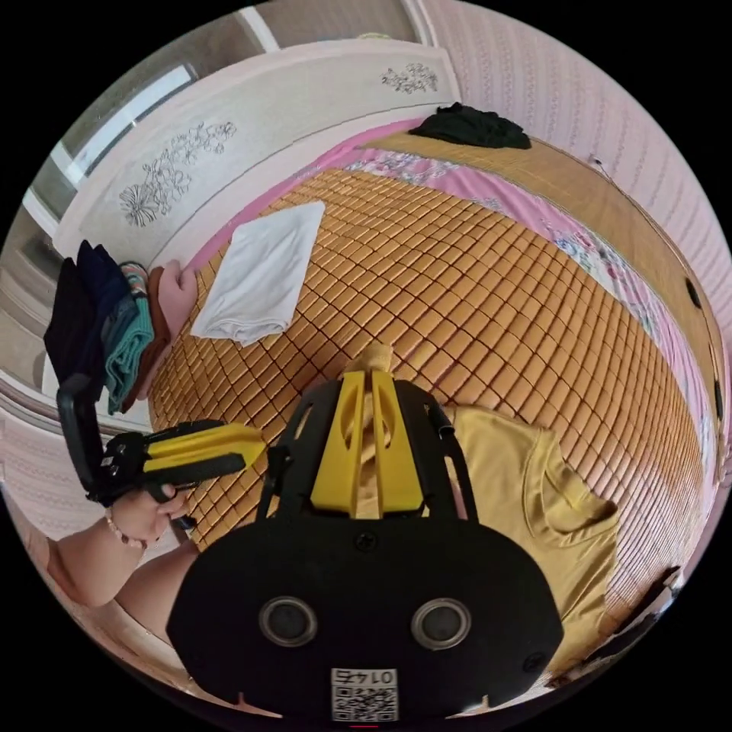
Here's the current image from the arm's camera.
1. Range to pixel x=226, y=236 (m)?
I'd estimate 0.461 m.
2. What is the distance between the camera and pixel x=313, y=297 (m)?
I'd estimate 0.298 m.
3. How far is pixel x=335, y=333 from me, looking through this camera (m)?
Around 0.271 m.
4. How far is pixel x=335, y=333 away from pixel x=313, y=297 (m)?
I'd say 0.076 m.
